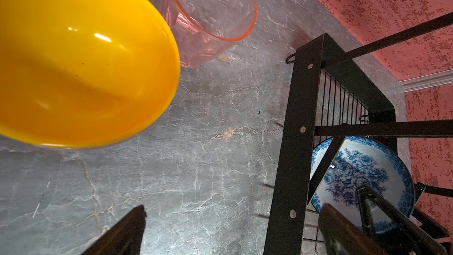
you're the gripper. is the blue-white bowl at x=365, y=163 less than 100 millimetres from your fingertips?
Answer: No
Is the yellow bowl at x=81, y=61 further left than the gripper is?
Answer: Yes
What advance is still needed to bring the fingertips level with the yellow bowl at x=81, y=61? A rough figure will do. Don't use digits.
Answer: Eighty-eight millimetres
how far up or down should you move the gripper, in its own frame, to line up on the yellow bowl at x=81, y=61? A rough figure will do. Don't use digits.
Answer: Fifty-nine millimetres up
